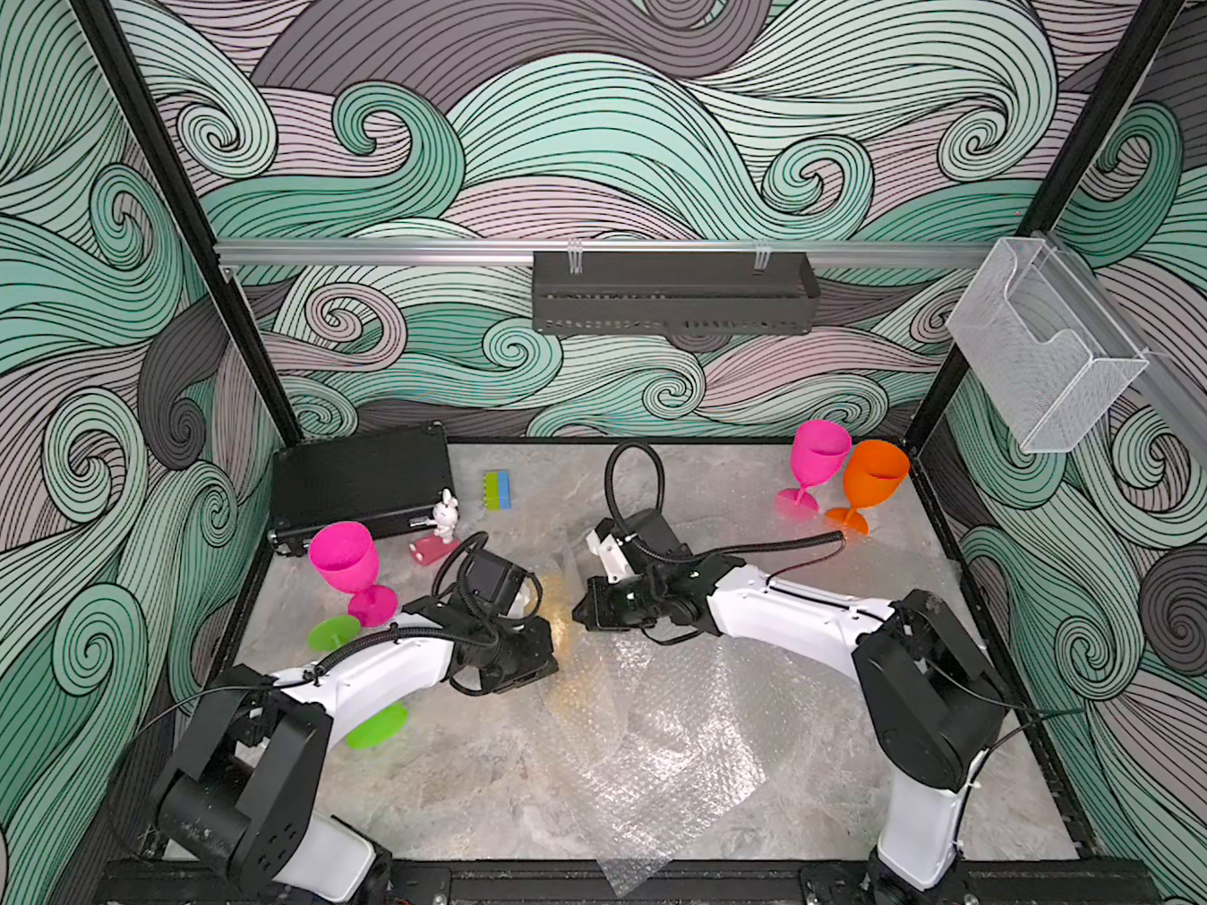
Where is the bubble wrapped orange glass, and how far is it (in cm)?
(875, 472), 97.9 cm
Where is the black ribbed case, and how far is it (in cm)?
(392, 476), 119.7 cm
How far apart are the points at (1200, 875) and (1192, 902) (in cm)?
3.4
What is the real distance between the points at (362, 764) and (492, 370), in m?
0.669
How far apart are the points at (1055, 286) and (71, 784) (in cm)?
136.0
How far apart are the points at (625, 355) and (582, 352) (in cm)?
7.6
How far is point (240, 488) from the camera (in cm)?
108.8
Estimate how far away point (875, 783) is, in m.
0.841
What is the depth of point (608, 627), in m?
0.803
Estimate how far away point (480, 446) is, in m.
1.232
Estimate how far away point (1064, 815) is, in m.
0.820
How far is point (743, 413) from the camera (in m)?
1.232
